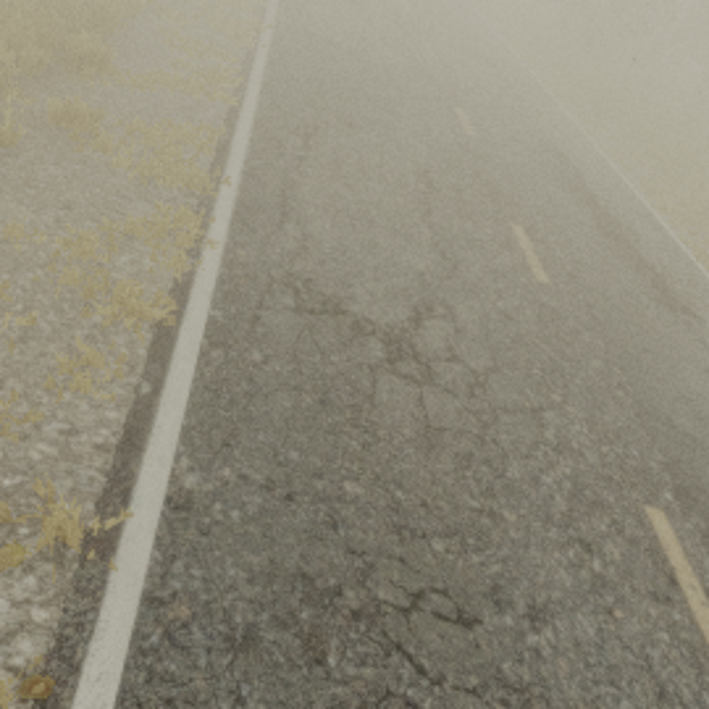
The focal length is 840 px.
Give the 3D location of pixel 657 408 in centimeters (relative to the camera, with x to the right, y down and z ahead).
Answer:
(287, 47, 792)

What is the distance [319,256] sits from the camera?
26.4 ft

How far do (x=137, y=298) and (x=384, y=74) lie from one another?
9.54m

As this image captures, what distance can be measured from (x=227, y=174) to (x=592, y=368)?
4282 mm

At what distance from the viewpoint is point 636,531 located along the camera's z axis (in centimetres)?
621

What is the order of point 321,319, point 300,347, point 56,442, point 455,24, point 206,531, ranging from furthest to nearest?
point 455,24, point 321,319, point 300,347, point 56,442, point 206,531

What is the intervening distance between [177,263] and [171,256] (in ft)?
0.30

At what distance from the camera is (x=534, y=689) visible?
4.77 metres

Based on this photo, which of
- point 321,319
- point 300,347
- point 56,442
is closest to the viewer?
point 56,442

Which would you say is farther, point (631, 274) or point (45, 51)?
point (631, 274)

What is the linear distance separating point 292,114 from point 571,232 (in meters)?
4.16

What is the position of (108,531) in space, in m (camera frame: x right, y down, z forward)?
(-1.28, 0.89, 4.80)

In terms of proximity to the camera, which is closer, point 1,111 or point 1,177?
point 1,177

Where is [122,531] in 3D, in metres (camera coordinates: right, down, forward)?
(-1.21, 0.89, 4.79)

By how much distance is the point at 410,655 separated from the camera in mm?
4699

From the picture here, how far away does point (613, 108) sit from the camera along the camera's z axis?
20.8 metres

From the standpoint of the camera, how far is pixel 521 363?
7642 mm

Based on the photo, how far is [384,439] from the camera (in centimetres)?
608

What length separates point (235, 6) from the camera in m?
15.8

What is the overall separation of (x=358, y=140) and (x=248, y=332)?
541 cm

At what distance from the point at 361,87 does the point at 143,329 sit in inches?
330

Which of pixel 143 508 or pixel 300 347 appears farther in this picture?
pixel 300 347

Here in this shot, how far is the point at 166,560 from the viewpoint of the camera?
4.71 m
